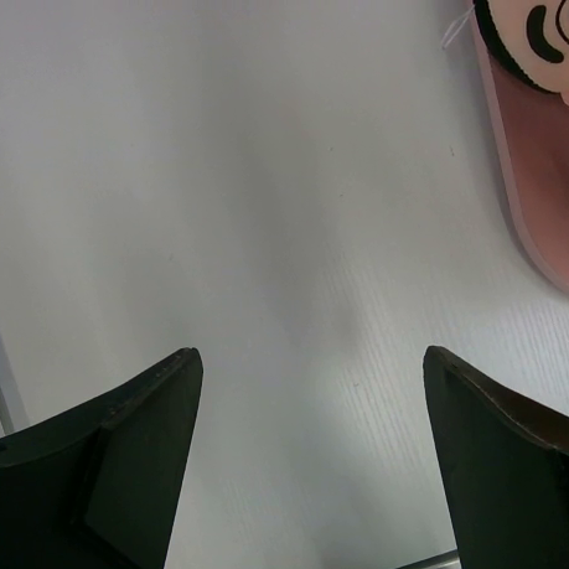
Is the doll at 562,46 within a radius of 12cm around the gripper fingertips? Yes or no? no
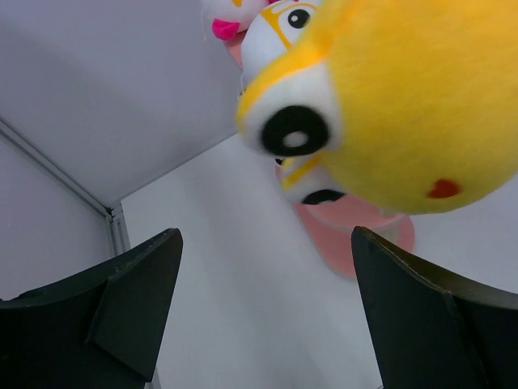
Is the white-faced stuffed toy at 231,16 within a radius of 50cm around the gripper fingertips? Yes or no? yes
